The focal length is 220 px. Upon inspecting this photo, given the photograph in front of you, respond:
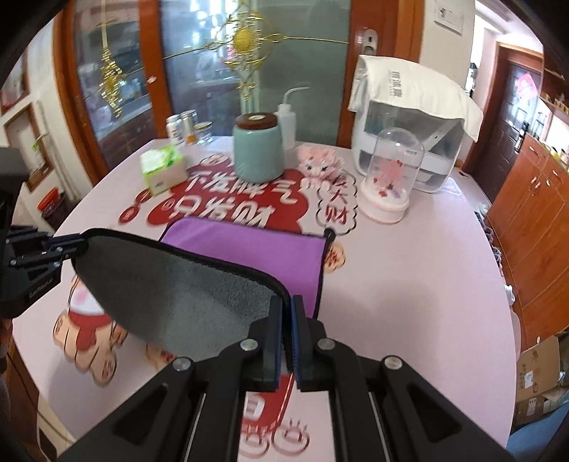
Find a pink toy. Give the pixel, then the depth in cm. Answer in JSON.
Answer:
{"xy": [320, 164], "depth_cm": 40.8}

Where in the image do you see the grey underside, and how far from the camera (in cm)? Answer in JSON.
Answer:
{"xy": [171, 291], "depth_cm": 15.0}

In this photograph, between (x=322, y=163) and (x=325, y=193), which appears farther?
(x=325, y=193)

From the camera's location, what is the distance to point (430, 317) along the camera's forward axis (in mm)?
264

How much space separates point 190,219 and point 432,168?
1.751ft

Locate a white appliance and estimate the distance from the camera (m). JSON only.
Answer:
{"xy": [439, 163], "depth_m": 0.382}

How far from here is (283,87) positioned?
0.534 metres

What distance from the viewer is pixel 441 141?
13.80 inches

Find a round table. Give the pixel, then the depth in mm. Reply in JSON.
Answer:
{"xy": [408, 284], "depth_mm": 303}

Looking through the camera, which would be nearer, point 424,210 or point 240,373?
point 240,373

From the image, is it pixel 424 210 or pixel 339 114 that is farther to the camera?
pixel 339 114

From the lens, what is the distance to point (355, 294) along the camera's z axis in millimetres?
296

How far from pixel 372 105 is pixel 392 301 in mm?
372

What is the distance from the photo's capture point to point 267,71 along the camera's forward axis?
0.497 m

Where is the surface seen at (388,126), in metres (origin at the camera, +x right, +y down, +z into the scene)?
(0.226, -0.258, 0.387)

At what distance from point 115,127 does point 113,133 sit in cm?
7.7

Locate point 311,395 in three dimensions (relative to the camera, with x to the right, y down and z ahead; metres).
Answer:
(0.031, 0.176, 0.210)

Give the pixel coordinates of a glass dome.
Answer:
[391,177]

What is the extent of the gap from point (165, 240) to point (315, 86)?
1.875 ft

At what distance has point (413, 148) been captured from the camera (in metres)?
0.289

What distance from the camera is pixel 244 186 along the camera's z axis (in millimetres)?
457

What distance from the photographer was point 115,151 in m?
0.970
